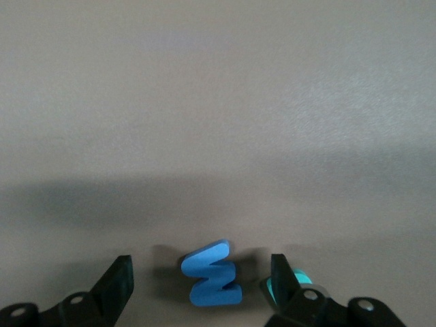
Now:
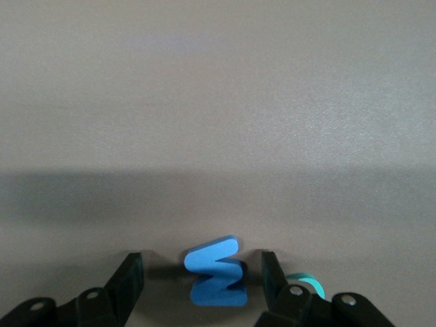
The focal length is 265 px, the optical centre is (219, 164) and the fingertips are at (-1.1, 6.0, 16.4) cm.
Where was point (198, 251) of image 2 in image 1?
[193, 256]
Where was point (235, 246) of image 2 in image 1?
[226, 249]
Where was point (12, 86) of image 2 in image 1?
[13, 123]
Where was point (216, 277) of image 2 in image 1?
[211, 279]
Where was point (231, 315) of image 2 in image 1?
[230, 313]
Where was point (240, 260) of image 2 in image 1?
[234, 261]
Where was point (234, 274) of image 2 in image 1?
[228, 275]
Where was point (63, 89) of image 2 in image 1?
[57, 121]
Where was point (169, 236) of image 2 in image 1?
[165, 237]
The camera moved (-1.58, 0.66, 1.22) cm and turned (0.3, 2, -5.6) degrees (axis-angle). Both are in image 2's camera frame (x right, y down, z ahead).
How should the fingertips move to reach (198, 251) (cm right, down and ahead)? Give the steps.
Match in image 1: (193, 256)
Lens distortion: small
With the camera's turn undone = (193, 256) rotated by (-0.3, -2, 5.6) degrees = (175, 255)
Parallax in x = 175 - 198 = -23 px
Pixels from centre = 175 - 219 = -44 px
Depth = (focal length * move right - pixels from centre * move ahead) / parallax = (265 * (-1.58) - (-44) * 1.22) / (-23) = (-418.7 - (-53.68)) / (-23) = -365.02 / (-23) = 15.9 cm
Right of the camera = (x - centre x) * depth / focal length = (198 - 219) * 15.9 / 265 = -1.3 cm
Down from the camera = (y - centre y) * depth / focal length = (251 - 164) * 15.9 / 265 = 5.2 cm
From the fingertips = (right, down, depth) - fingertips = (-1.3, 5.2, 15.9) - (-1.1, 6.0, 16.4) = (-0.2, -0.8, -0.5) cm
Between the fingers? yes
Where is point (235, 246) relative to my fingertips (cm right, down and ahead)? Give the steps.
Match in image 1: (226, 249)
Lens distortion: small
With the camera's turn undone = (226, 249) rotated by (-0.3, -2, 5.6) degrees = (208, 250)
Parallax in x = 208 - 235 = -27 px
Pixels from centre = 208 - 219 = -11 px
Depth = (focal length * move right - pixels from centre * move ahead) / parallax = (265 * (-1.58) - (-11) * 1.22) / (-27) = (-418.7 - (-13.42)) / (-27) = -405.28 / (-27) = 15.0 cm
Right of the camera = (x - centre x) * depth / focal length = (235 - 219) * 15.0 / 265 = 0.9 cm
Down from the camera = (y - centre y) * depth / focal length = (246 - 164) * 15.0 / 265 = 4.6 cm
From the fingertips = (right, down, depth) - fingertips = (0.9, 4.6, 15.0) - (-1.1, 6.0, 16.4) = (2.0, -1.4, -1.4) cm
Between the fingers? maybe
